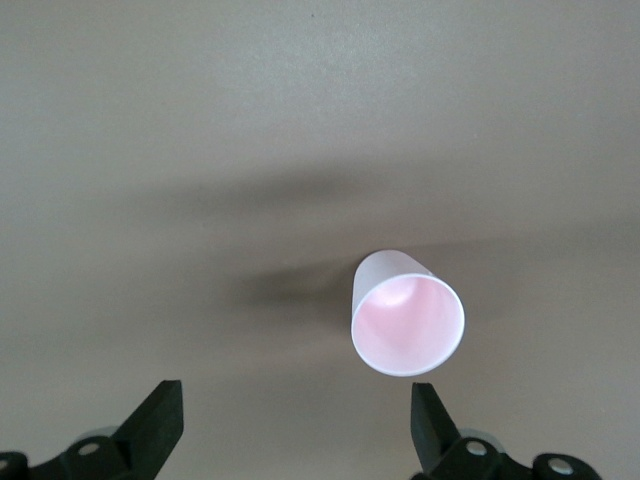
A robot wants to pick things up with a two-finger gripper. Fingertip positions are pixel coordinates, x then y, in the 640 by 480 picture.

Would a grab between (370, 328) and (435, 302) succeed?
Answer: No

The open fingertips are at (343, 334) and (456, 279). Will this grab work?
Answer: Yes

